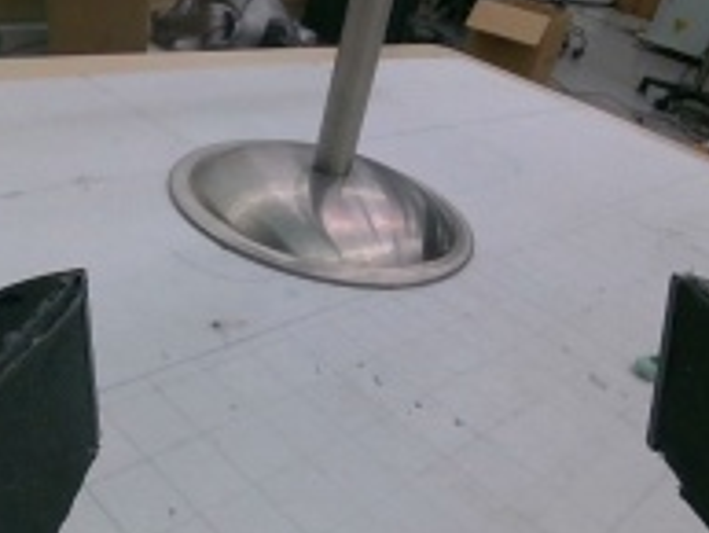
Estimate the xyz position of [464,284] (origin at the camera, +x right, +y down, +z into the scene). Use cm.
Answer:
(4.8, 0.8, 35.4)

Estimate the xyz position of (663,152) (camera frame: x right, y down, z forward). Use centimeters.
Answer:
(23.5, -8.7, 62.9)

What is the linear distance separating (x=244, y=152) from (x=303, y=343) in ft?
0.516

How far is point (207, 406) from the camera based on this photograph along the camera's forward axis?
0.243m

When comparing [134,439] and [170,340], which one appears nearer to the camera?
[134,439]

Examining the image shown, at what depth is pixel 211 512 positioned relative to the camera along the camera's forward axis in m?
0.207

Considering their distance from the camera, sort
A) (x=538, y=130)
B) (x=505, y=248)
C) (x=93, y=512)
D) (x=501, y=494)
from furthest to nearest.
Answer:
(x=538, y=130)
(x=505, y=248)
(x=501, y=494)
(x=93, y=512)

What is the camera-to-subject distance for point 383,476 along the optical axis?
9.28 inches

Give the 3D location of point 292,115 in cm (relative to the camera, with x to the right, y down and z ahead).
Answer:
(-4.0, -9.4, 50.0)

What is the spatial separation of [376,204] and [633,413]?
0.153 m

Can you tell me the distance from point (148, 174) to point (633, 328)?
0.233m

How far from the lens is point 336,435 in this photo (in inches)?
9.71

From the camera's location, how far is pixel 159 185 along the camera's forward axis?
0.369m

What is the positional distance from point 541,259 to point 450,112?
0.710 feet

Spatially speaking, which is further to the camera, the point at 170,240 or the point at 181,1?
the point at 181,1

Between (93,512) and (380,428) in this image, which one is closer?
(93,512)

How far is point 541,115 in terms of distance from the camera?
0.639 m

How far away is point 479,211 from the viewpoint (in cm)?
43.5

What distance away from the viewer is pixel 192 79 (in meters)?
0.518

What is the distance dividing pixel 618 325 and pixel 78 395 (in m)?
0.306

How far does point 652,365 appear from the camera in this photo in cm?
32.8

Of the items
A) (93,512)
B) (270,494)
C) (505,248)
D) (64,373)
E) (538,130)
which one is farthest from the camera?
(538,130)

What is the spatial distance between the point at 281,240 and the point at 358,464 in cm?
13.0
